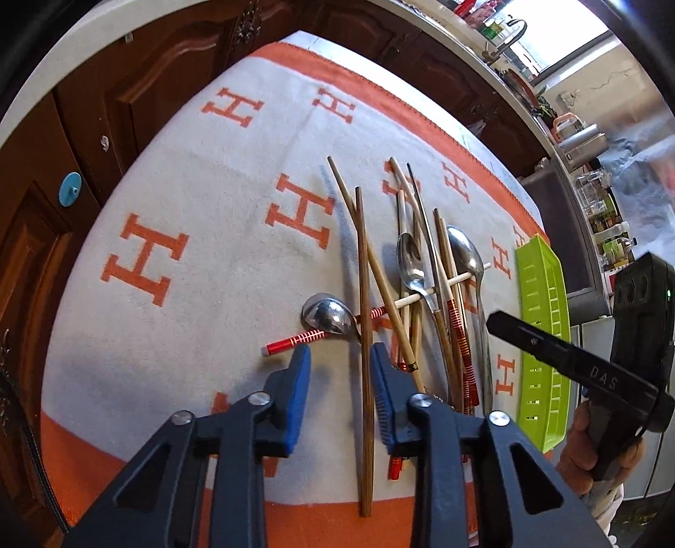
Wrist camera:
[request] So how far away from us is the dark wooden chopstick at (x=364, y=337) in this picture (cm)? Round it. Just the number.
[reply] 16
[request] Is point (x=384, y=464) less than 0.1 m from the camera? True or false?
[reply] False
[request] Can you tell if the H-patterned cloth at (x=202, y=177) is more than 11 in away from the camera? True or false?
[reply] False
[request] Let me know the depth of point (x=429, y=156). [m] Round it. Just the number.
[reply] 0.27
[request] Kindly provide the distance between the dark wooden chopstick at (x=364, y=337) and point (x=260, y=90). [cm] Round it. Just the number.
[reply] 24
